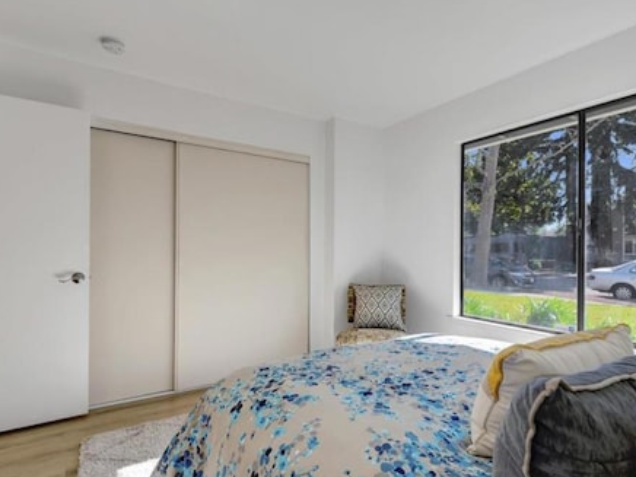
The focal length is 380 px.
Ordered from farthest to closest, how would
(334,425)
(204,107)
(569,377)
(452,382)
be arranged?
(204,107) > (452,382) > (334,425) > (569,377)

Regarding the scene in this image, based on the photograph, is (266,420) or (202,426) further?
(202,426)

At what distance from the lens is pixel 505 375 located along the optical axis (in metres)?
0.78

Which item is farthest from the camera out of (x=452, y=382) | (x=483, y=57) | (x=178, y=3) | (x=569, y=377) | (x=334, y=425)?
(x=483, y=57)

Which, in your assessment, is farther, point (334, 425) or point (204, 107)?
point (204, 107)

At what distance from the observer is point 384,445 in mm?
848

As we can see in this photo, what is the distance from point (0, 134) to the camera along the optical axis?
2.35m

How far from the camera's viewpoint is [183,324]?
308cm

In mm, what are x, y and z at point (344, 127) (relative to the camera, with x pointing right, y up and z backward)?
(270, 1093, -3783)

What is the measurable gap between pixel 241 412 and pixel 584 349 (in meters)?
0.95

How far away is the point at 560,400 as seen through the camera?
55 centimetres

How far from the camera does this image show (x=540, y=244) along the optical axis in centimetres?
277

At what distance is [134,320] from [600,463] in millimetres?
3002

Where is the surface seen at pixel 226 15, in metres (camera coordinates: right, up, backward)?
(-0.51, 1.25, -2.18)

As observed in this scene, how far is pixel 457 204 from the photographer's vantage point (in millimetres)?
3226

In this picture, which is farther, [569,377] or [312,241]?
[312,241]

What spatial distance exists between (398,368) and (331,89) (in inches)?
94.4

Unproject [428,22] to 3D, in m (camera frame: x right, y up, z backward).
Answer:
(0.64, 1.24, -2.20)

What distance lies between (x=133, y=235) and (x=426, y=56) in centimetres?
248

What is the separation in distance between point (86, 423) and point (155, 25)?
2545 mm

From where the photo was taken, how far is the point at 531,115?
2.70 meters

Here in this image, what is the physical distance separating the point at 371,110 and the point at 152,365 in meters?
2.88

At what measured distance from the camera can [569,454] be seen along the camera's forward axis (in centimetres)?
53
